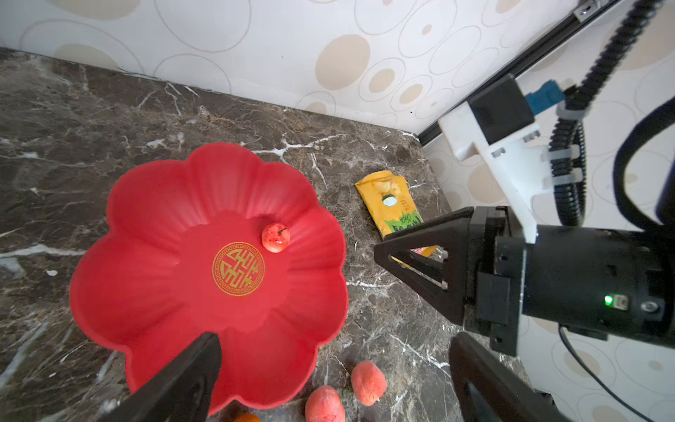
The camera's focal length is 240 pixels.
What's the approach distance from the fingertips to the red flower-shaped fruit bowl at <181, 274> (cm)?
12.8 cm
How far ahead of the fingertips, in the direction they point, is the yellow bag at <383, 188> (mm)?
388 mm
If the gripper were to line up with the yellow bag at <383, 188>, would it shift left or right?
Right
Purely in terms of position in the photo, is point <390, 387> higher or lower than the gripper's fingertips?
Lower
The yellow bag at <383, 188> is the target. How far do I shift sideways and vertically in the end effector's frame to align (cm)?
10.1 cm right / 9.2 cm down
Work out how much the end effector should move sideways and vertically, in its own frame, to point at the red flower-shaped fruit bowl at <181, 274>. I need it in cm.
15.8 cm left / 7.8 cm down
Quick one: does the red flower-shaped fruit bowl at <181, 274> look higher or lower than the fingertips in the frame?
Higher
